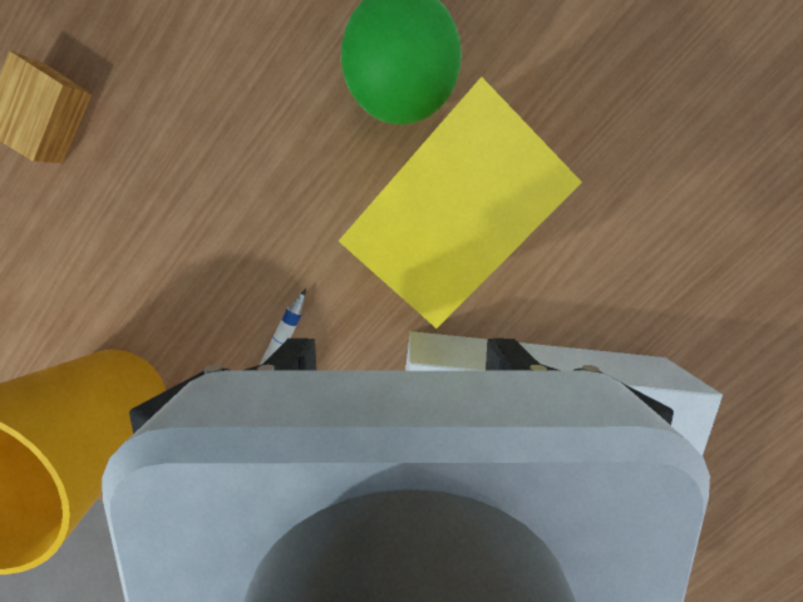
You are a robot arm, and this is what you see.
Question: Depth estimate for the cup, please.
[A] 12 cm
[B] 29 cm
[C] 19 cm
Answer: C

Question: To aim the TCP right at the block at [39, 109], is that up or down in the image?
[A] up
[B] down
Answer: A

Question: Tell me the along-axis distance from the gripper's tips to the block at [39, 109].
[A] 5 cm
[B] 9 cm
[C] 27 cm
[D] 16 cm
Answer: B

Question: My hand camera: how far up or down to the cup from my aim?
[A] 5 cm down
[B] 5 cm up
Answer: A

Question: Which side would I find the cup on relative to my fingers, left or right?
[A] left
[B] right
Answer: A

Question: Robot hand: nearer to the block at [459, 205] or to the ball?
[A] the block
[B] the ball
Answer: A

